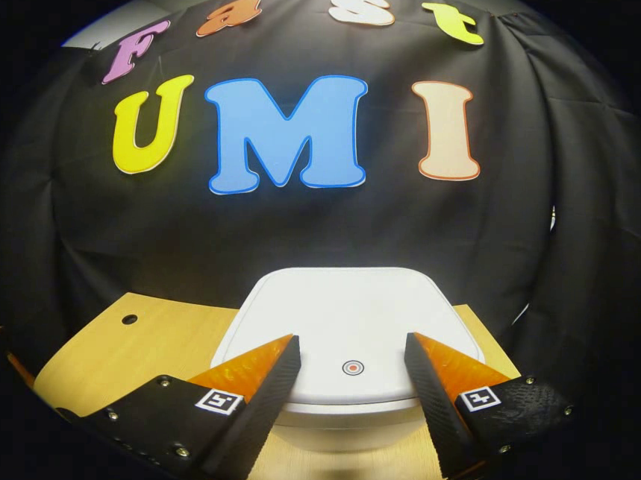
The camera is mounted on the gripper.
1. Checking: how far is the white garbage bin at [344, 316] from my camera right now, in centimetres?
19 centimetres
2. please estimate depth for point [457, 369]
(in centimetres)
9 centimetres
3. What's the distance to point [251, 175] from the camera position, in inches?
18 inches
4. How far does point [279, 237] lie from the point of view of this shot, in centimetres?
51 centimetres
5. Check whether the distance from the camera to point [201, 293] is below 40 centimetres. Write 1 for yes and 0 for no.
0
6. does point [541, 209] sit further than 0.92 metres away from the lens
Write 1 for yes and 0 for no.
0
